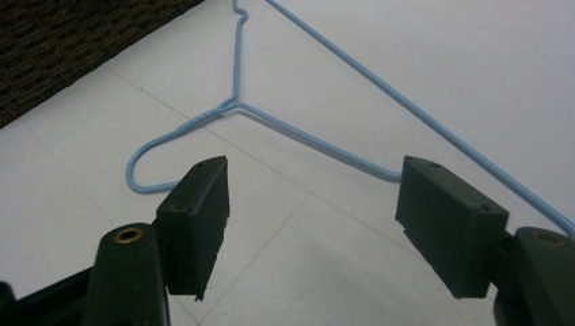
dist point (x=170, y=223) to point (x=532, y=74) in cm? 25.6 cm
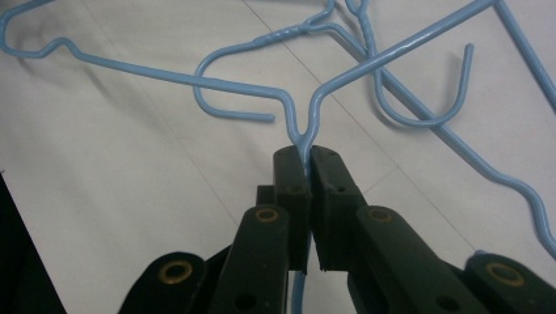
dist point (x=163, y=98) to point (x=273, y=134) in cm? 7.8 cm
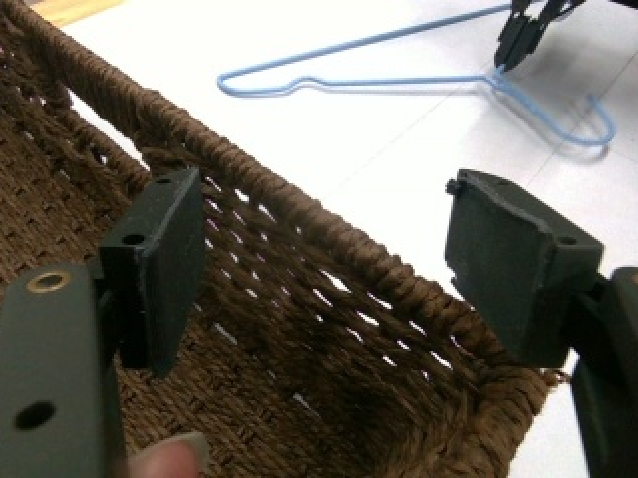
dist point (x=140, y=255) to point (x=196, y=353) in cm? 14.6 cm
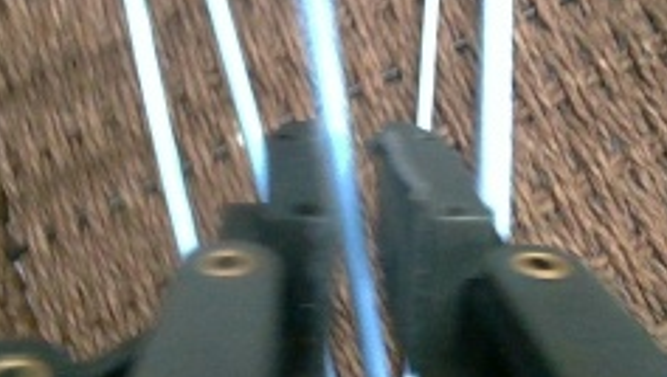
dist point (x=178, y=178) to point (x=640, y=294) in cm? 13.5 cm
